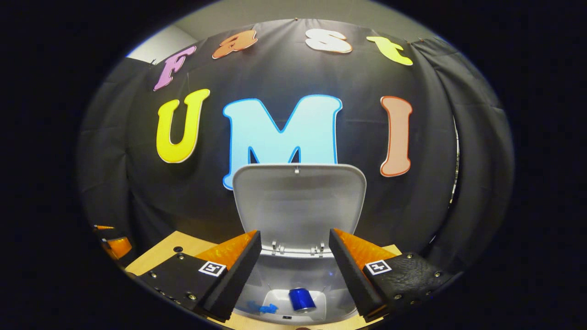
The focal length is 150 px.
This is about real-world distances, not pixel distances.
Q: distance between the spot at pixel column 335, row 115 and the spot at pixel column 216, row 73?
approx. 46.5 centimeters
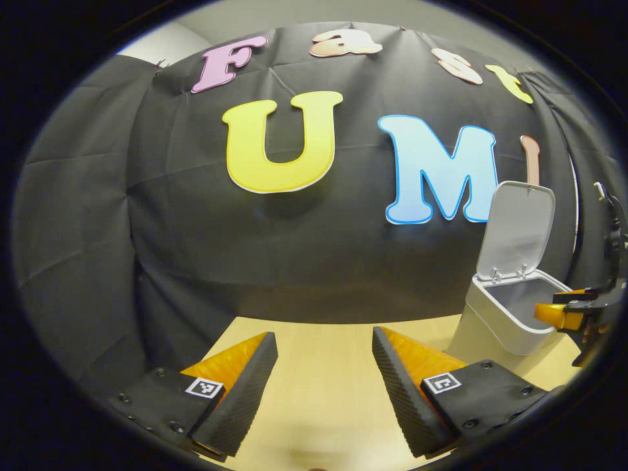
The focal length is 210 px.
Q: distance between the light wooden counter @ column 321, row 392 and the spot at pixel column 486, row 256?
approx. 44.7 centimeters
